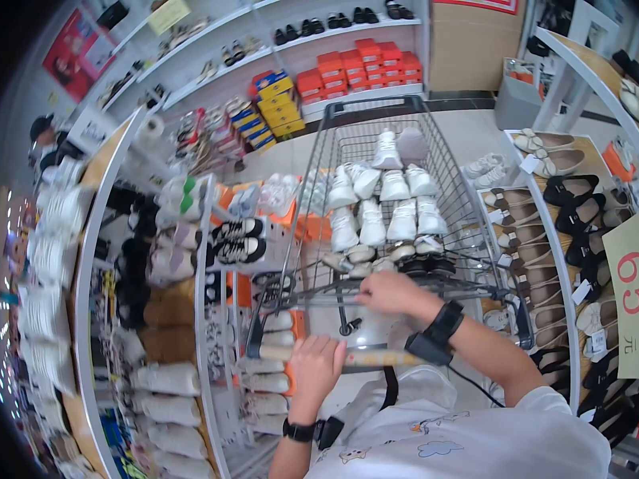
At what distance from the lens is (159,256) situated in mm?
618

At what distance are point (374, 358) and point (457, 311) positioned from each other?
0.145 m

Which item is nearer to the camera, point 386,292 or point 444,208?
point 386,292

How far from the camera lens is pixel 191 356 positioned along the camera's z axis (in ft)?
1.864

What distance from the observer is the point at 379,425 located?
1.062 feet

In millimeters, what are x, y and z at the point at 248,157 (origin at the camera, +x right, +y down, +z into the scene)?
(-605, -680, 1911)

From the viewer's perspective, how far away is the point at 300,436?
0.978 ft

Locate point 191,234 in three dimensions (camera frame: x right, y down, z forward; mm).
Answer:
(-379, -17, 654)

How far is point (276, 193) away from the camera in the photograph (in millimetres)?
1184

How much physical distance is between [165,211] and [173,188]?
8.3 centimetres

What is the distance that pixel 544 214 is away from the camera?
0.433m

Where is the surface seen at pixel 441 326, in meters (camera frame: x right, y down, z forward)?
(0.165, 0.119, 0.291)

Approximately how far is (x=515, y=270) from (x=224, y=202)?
1.393 meters

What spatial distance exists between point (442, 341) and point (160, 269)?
2.344 ft

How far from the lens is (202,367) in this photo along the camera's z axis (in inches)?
22.39

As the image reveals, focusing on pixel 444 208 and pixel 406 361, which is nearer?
pixel 406 361

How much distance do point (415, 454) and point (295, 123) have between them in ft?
6.779

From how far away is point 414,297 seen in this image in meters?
0.321

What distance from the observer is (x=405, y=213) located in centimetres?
73.5

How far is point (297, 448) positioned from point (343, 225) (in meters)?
0.651
